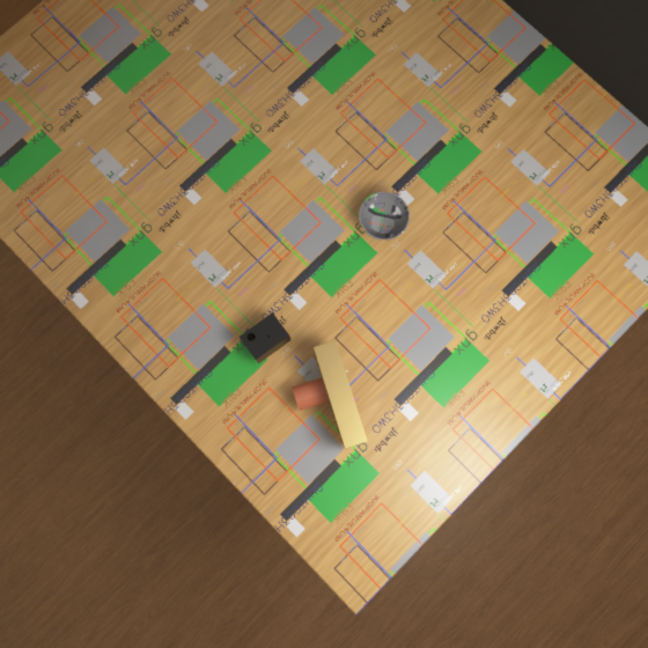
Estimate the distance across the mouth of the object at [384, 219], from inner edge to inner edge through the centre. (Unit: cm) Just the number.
8.1
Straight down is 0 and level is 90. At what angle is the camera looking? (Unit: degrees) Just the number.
10
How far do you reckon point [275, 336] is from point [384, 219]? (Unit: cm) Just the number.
28.7
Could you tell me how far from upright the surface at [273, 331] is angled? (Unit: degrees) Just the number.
88
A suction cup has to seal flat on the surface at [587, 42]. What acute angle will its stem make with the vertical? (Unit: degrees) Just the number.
90
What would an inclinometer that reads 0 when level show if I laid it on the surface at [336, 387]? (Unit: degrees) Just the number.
0
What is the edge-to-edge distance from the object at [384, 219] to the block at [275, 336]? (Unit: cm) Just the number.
20.9
